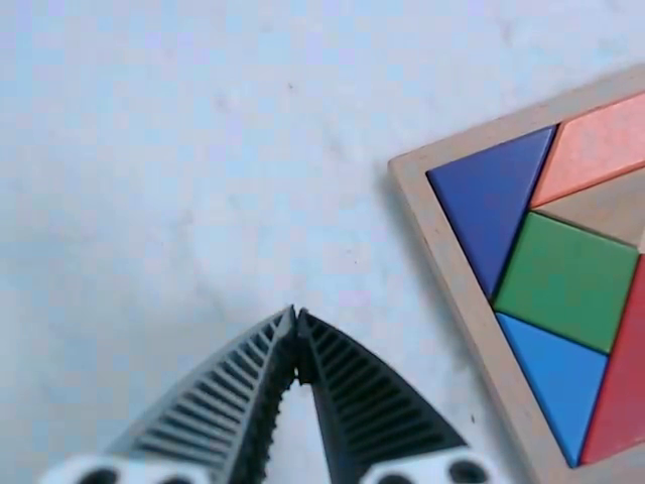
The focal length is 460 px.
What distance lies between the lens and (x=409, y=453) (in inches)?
3.34

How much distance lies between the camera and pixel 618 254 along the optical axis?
0.144m

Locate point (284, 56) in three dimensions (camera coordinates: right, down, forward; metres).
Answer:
(-0.010, -0.068, 0.175)

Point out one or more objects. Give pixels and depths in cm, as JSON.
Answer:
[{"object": "tray", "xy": [443, 262], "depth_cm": 14.7}]

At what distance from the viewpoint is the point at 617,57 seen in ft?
0.533

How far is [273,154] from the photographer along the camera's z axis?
168mm

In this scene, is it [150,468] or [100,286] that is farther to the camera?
[100,286]

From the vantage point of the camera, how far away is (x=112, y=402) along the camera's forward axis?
6.16 inches

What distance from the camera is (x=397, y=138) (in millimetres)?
164

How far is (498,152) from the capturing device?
0.150 meters

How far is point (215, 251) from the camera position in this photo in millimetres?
163

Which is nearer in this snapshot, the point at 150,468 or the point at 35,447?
the point at 150,468

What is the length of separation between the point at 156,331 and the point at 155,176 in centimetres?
5.6

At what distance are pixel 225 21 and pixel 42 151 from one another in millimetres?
86

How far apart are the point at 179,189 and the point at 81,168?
39 mm

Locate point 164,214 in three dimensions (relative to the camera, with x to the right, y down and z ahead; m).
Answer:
(-0.054, -0.008, 0.168)

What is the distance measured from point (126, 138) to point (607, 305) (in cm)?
17.4

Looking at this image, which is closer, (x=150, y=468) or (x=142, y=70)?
(x=150, y=468)
